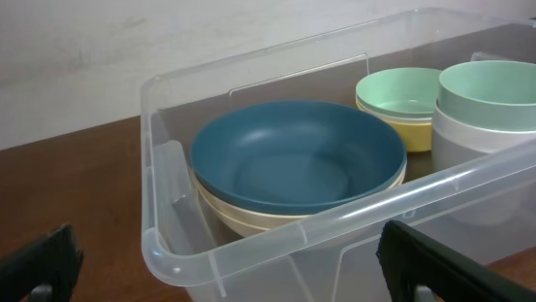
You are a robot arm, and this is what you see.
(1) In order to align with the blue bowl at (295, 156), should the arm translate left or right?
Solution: right
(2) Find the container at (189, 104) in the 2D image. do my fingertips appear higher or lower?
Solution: lower
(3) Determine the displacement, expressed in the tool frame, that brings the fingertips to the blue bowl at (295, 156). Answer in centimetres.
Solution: right 7.3, down 12.1, forward 24.7
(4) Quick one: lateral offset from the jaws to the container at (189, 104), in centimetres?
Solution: left 5.2
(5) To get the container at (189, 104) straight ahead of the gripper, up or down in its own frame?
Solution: down
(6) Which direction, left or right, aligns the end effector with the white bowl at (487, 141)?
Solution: right
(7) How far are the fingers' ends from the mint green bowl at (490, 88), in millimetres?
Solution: 276
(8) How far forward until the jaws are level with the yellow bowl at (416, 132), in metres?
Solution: 0.227
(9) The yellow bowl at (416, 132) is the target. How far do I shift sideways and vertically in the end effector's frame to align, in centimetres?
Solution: right 19.6, down 7.9
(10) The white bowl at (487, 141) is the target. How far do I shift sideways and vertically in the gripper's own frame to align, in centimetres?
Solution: right 17.7, down 3.1
